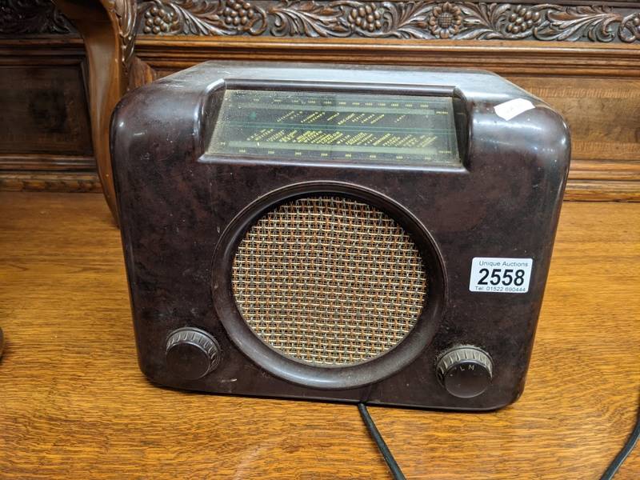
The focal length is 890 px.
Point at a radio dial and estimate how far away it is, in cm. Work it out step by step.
Position in the image: (191, 353)
Edges: (166, 347), (219, 359)
Apparent span = sqrt((219 - 166)**2 + (359 - 347)**2) = 54 px
True span ~ 4.1 cm
Depth = focal length * true span / apparent span = 890 * 4.1 / 54 = 67.6 cm
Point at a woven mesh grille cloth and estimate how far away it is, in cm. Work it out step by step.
Position in the image: (328, 280)
Edges: (234, 266), (426, 294)
Apparent span = sqrt((426 - 234)**2 + (294 - 266)**2) = 194 px
True span ~ 14.5 cm
Depth = focal length * true span / apparent span = 890 * 14.5 / 194 = 66.5 cm
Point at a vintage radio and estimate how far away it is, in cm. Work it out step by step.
Position in the image: (338, 232)
Edges: (121, 216), (553, 242)
Apparent span = sqrt((553 - 121)**2 + (242 - 216)**2) = 433 px
True span ~ 31.6 cm
Depth = focal length * true span / apparent span = 890 * 31.6 / 433 = 65.0 cm
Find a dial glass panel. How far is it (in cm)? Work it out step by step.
Position in the image: (336, 128)
Edges: (216, 123), (454, 130)
Apparent span = sqrt((454 - 216)**2 + (130 - 123)**2) = 238 px
True span ~ 17.1 cm
Depth = focal length * true span / apparent span = 890 * 17.1 / 238 = 63.9 cm
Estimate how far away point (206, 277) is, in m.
0.665
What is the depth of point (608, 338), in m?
0.803
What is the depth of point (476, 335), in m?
0.665
